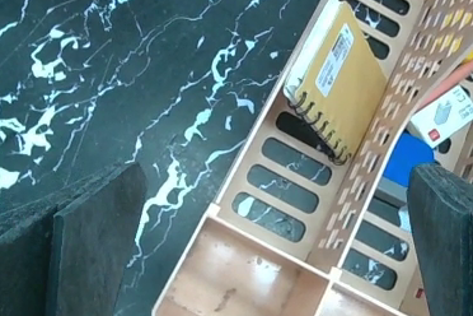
**Which vertical rule-of-thirds line is the notebook near x=336, y=78 farther from: right or left?**
left

**Suppose the image is mirrored across its vertical midline. Is the notebook near x=336, y=78 then right or left of centre?**
left

